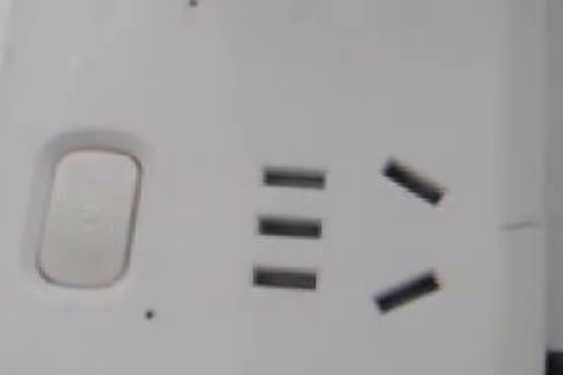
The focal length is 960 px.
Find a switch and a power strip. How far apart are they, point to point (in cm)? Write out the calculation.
Switch: pixel (87, 234), depth ≈ 11.7 cm
Power strip: pixel (248, 293), depth ≈ 11.2 cm
Difference across the image ≈ 2.1 cm
Depth difference = 11.7 − 11.2 = 0.5 cm
Total distance = √(difference across the image² + depth difference²) = √(2.1² + 0.5²) = 2.2 cm
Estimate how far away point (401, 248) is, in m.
0.112
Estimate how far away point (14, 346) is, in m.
0.113
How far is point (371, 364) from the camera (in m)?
0.108
